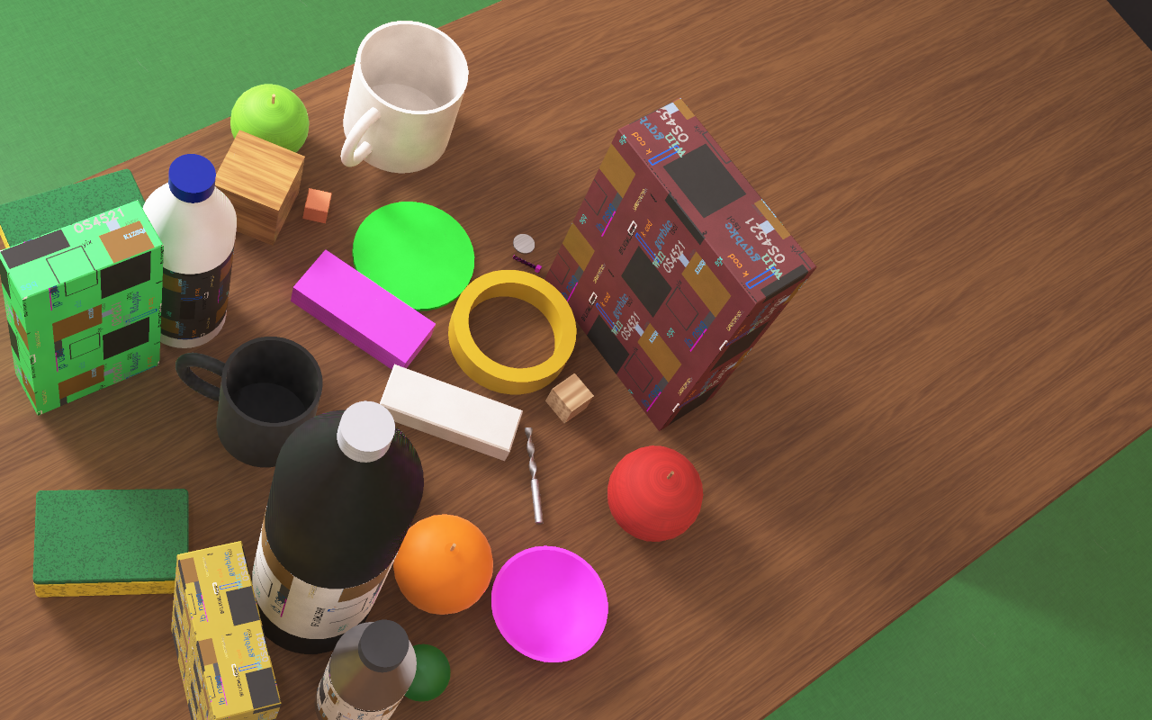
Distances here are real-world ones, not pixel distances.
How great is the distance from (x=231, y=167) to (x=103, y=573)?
1.076 ft

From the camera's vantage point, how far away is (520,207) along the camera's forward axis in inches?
51.52

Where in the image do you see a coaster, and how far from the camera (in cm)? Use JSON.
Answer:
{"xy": [415, 254], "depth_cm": 125.9}

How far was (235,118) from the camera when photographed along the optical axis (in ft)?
4.03

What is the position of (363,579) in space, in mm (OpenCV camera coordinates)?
(-132, 136, 964)

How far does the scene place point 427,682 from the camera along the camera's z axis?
3.536 feet

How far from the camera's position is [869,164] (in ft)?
4.67

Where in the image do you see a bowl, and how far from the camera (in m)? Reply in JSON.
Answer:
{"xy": [549, 604], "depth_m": 1.159}

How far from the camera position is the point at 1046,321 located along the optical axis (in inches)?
54.98

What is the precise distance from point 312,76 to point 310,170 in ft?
3.86

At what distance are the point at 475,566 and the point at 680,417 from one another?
0.24 m

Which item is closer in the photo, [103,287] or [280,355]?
[103,287]

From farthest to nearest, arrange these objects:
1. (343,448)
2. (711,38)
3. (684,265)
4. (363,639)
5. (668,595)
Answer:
(711,38)
(668,595)
(684,265)
(363,639)
(343,448)

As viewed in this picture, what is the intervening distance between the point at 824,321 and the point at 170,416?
1.807 ft

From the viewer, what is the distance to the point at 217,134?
1266mm

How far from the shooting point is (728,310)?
3.561 ft

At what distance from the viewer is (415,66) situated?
4.273ft

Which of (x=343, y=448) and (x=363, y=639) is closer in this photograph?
(x=343, y=448)

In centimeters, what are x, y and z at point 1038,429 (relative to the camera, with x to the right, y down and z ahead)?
(39.9, 6.0, 134.3)
